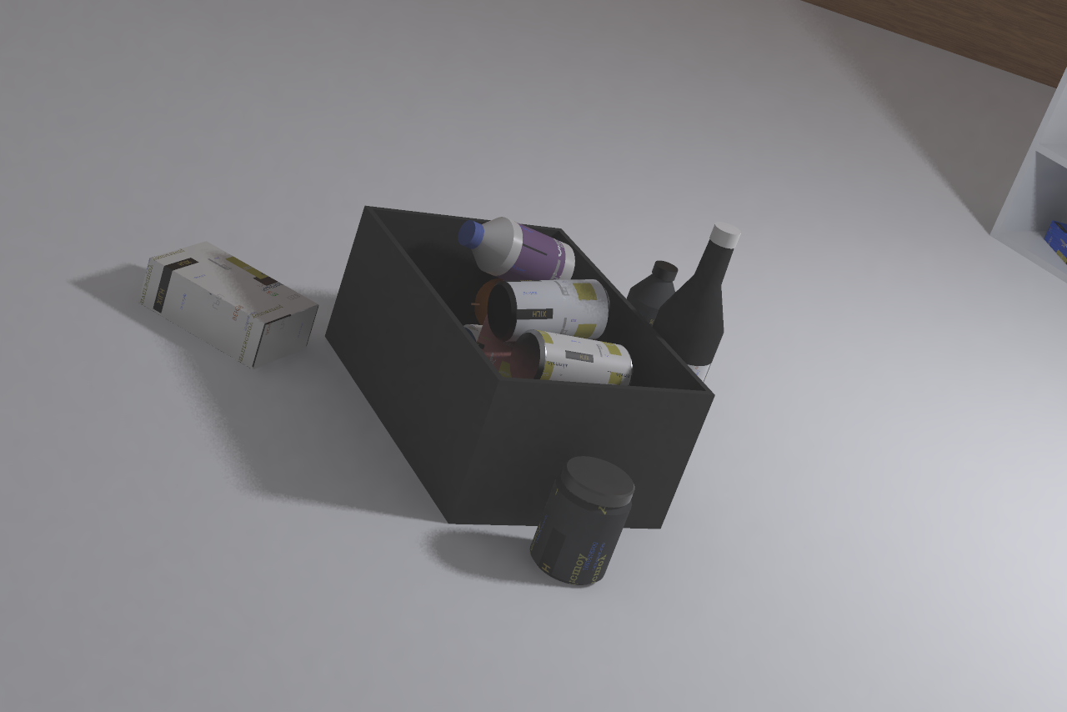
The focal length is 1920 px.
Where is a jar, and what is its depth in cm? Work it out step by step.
Pixel: (583, 520)
Edge pixels: (558, 580), (606, 461)
Apparent span = sqrt((606 - 558)^2 + (580 - 461)^2) = 128 px
True span: about 12.7 cm
Depth = focal length * true span / apparent span = 1920 * 12.7 / 128 = 190.5 cm
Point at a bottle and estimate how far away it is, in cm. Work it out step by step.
Pixel: (517, 251)
Edge pixels: (460, 230), (571, 276)
Apparent span = sqrt((571 - 460)^2 + (276 - 230)^2) = 120 px
True span: about 14.4 cm
Depth = focal length * true span / apparent span = 1920 * 14.4 / 120 = 230.4 cm
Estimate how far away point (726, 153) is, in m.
3.367
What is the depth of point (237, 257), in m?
2.348
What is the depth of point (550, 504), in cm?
190.3
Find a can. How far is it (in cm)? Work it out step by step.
Pixel: (548, 308)
Edge pixels: (487, 311), (609, 309)
Apparent span = sqrt((609 - 487)^2 + (311 - 309)^2) = 122 px
True span: about 13.3 cm
Depth = focal length * true span / apparent span = 1920 * 13.3 / 122 = 209.3 cm
